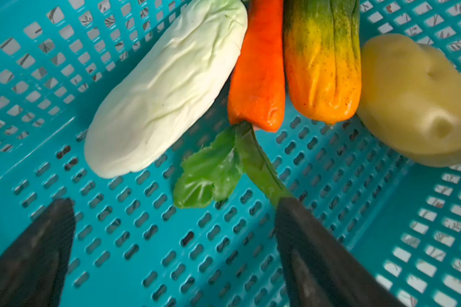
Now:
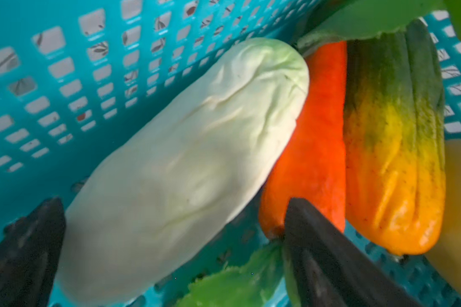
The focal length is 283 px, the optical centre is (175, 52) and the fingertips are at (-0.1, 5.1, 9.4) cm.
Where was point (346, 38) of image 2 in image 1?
out of view
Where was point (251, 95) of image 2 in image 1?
[201, 33]
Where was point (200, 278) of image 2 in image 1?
[186, 157]
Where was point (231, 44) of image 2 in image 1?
[190, 0]
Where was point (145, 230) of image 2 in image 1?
[137, 126]
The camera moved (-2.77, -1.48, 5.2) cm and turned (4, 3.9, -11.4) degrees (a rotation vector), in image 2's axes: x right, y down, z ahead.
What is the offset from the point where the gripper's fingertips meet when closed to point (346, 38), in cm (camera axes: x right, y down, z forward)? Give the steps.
Match in image 1: out of view, so can't triangulate
Depth ≈ 12.7 cm
Right of the camera = (x − centre x) × depth ÷ focal length = (346 − 175) × 12.7 ÷ 283 = 7.7 cm
Down from the camera = (y − centre y) × depth ÷ focal length = (38 − 52) × 12.7 ÷ 283 = -0.6 cm
Offset = (right, down, depth) − fingertips = (7.7, -0.6, 12.7) − (-0.1, 5.1, 9.4) = (7.8, -5.7, 3.3) cm
Between the fingers? no
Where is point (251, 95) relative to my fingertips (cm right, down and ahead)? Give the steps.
Match in image 1: (201, 33)
Lens distortion: small
Without the rotation = (201, 33) rotated by (-4, -3.9, 11.4) degrees = (183, 56)
Shift in x = 183 − 251 = -68 px
Pixels from centre = 183 − 175 = 8 px
Depth = (focal length × move right − pixels from centre × move ahead) ÷ shift = (283 × (-2.77) − 8 × 5.2) ÷ (-68) = (-783.91 − 41.6) ÷ (-68) = -825.51 ÷ (-68) = 12.1 cm
Right of the camera = (x − centre x) × depth ÷ focal length = (251 − 175) × 12.1 ÷ 283 = 3.2 cm
Down from the camera = (y − centre y) × depth ÷ focal length = (95 − 52) × 12.1 ÷ 283 = 1.8 cm
Offset = (right, down, depth) − fingertips = (3.2, 1.8, 12.1) − (-0.1, 5.1, 9.4) = (3.3, -3.3, 2.7) cm
Between the fingers? no
